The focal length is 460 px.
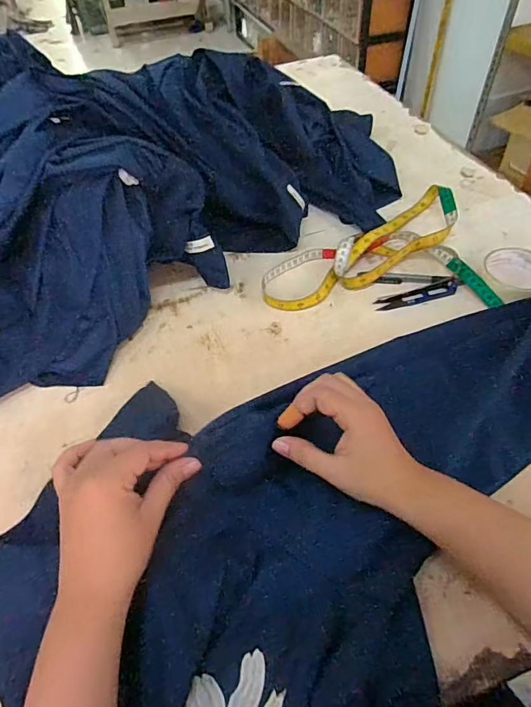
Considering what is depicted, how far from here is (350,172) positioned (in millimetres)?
729

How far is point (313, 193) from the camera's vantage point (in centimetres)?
71.5

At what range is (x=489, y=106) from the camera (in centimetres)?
165.5

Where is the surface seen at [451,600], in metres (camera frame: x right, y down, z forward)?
(0.148, 0.196, 0.362)

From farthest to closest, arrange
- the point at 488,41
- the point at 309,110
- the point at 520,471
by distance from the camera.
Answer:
the point at 488,41
the point at 309,110
the point at 520,471

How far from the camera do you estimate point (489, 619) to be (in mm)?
353

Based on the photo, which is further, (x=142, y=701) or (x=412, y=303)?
(x=412, y=303)

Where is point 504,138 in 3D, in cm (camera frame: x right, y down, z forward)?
(84.0, -75.7, 160.5)

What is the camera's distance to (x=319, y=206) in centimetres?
70.7

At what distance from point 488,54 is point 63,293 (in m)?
1.731

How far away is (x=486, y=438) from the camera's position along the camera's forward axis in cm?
44.1

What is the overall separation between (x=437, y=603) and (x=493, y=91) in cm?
182.6

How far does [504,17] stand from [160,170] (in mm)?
1538

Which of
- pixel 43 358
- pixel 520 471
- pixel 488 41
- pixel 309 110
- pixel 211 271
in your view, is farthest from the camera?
pixel 488 41

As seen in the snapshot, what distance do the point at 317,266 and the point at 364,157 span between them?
268 mm

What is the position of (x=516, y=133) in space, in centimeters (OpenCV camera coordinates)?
(82.9, -72.6, 150.4)

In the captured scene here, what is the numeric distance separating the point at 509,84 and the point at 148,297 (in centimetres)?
164.6

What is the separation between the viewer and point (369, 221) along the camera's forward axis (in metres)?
0.676

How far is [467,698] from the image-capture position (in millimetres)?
323

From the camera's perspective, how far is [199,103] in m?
0.650

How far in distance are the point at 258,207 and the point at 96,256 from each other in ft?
0.749

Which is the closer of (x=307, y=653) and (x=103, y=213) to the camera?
(x=307, y=653)

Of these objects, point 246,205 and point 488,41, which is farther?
point 488,41
